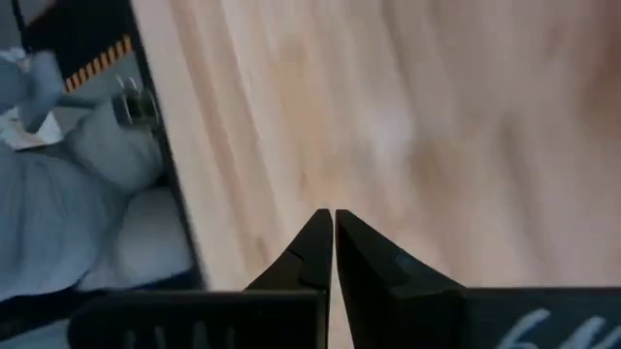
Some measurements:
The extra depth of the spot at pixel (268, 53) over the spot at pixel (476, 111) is 78mm.
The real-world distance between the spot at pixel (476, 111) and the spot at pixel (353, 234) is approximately 274mm.
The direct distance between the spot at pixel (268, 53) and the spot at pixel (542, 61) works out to 278mm.
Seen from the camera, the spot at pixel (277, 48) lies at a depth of 374mm.
